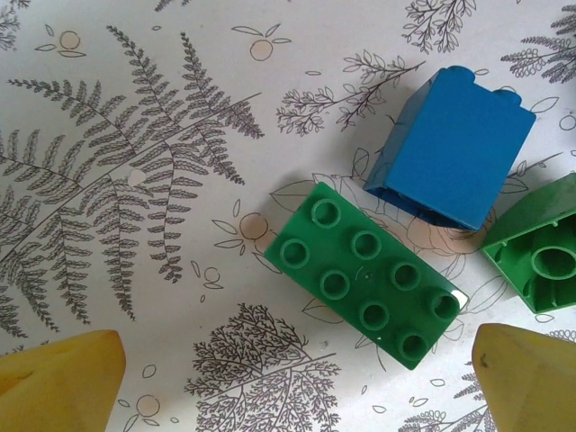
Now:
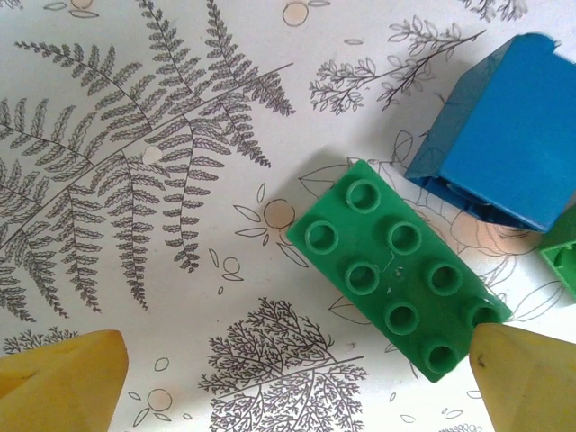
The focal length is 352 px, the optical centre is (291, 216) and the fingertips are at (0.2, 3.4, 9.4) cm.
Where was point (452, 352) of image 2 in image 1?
[422, 340]
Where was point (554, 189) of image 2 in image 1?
[483, 194]
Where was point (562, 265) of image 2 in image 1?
[500, 260]
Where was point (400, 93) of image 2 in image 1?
[355, 115]
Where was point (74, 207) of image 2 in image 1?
[64, 227]
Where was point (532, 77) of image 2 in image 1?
[457, 102]
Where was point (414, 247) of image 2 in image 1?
[375, 252]
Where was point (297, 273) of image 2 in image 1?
[271, 279]
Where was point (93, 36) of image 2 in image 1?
[80, 73]
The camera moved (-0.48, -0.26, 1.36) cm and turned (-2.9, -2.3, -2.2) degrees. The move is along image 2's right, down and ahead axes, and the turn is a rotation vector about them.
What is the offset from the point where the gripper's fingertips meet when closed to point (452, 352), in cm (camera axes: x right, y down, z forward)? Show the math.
In image 1: (422, 340)
Lens distortion: small
Corrected for the turn = (422, 340) rotated by (2.9, 2.3, 2.2) degrees = (431, 327)
Disparity in y = 327 - 352 = -25 px
Pixels from centre = 327 - 216 = 111 px
Depth = (focal length * move down - pixels from centre * move ahead) / disparity = (352 * (-0.26) - 111 * 1.36) / (-25) = (-91.52 - 150.96) / (-25) = -242.48 / (-25) = 9.7 cm
Right of the camera = (x - centre x) * depth / focal length = (452 - 291) * 9.7 / 352 = 4.4 cm
Down from the camera = (y - centre y) * depth / focal length = (352 - 216) * 9.7 / 352 = 3.7 cm
From the fingertips = (right, down, depth) - fingertips = (4.4, 3.7, 9.7) - (0.2, 3.4, 9.4) = (4.2, 0.3, 0.3) cm
Between the fingers? maybe
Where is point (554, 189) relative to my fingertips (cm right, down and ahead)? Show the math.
In image 1: (483, 194)
Lens distortion: small
Corrected for the turn = (483, 194) rotated by (2.9, 2.3, 2.2) degrees = (504, 183)
Disparity in x = 504 - 554 = -50 px
Pixels from centre = 504 - 291 = 213 px
Depth = (focal length * move right - pixels from centre * move ahead) / disparity = (352 * (-0.48) - 213 * 1.36) / (-50) = (-168.96 - 289.68) / (-50) = -458.64 / (-50) = 9.2 cm
Right of the camera = (x - centre x) * depth / focal length = (554 - 291) * 9.2 / 352 = 6.9 cm
Down from the camera = (y - centre y) * depth / focal length = (189 - 216) * 9.2 / 352 = -0.7 cm
From the fingertips = (right, down, depth) - fingertips = (6.9, -0.7, 9.2) - (0.2, 3.4, 9.4) = (6.7, -4.1, -0.2) cm
Between the fingers? no
